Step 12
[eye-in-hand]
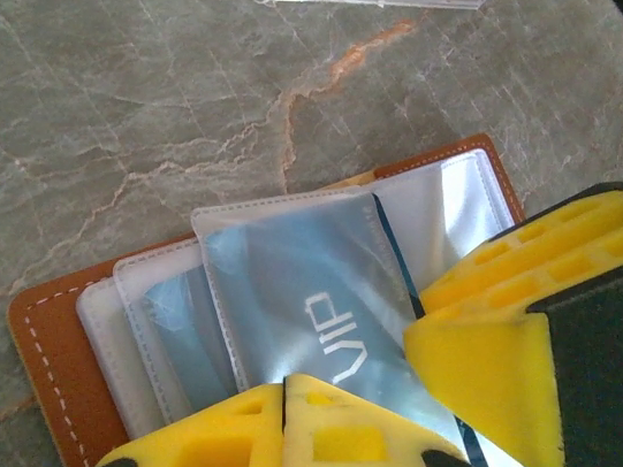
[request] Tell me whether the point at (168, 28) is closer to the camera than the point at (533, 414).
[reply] No
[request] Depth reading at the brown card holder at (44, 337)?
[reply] 8.5cm
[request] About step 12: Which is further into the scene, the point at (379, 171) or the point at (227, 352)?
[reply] The point at (379, 171)
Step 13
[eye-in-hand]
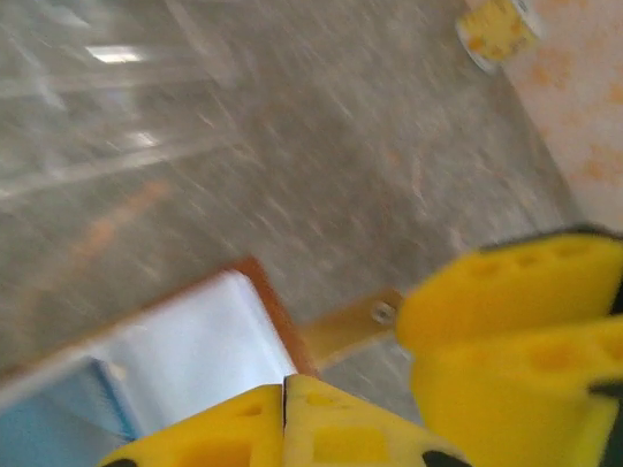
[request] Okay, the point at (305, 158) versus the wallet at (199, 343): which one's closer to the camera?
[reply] The wallet at (199, 343)
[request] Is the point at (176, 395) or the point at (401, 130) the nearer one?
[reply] The point at (176, 395)
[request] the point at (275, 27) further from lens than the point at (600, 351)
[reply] Yes
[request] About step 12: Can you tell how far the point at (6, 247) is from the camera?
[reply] 8.7cm
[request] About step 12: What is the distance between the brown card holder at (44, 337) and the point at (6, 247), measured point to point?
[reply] 2.0cm
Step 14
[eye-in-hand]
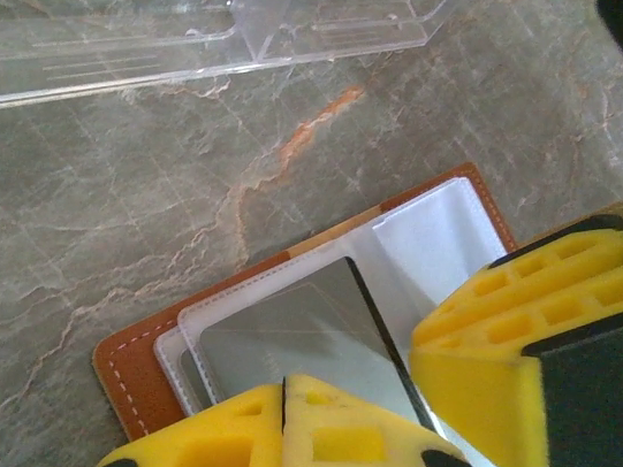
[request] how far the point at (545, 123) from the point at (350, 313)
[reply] 18.1cm
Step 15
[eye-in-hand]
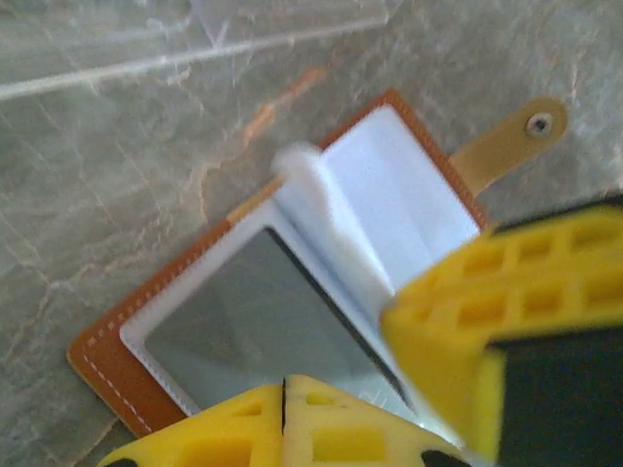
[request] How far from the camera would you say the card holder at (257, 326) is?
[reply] 13.7cm
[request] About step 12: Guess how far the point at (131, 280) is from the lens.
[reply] 9.2cm
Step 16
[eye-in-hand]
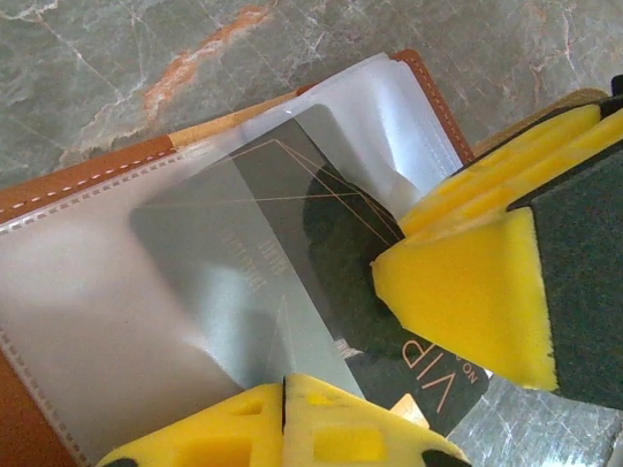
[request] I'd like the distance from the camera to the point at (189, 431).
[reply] 7.0cm
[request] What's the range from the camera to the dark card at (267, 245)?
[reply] 10.2cm
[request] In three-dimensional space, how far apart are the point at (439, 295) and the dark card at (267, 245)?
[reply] 3.8cm
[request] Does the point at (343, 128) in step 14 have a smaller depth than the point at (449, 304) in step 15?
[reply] No
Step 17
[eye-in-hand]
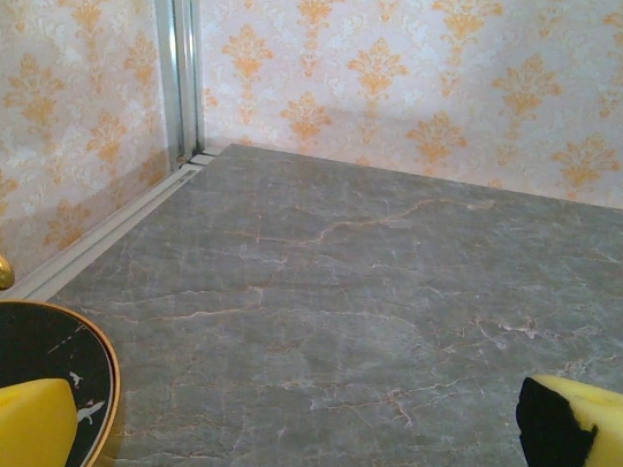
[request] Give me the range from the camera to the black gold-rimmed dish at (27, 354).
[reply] 21.6cm
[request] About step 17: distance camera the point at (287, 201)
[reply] 41.4cm
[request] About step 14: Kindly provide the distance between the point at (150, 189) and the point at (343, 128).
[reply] 7.6cm
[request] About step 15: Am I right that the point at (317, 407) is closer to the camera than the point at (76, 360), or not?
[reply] Yes
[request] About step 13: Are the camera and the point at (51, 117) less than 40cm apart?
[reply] Yes
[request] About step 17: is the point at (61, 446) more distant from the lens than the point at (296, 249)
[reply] No
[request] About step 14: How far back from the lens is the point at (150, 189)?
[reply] 11.9cm
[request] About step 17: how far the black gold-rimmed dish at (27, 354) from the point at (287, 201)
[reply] 24.8cm
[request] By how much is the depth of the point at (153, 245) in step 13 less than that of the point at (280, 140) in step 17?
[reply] 34.4cm
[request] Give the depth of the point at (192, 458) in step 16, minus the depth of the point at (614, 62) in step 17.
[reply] -33.9cm
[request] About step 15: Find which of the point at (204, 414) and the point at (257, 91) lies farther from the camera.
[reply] The point at (257, 91)
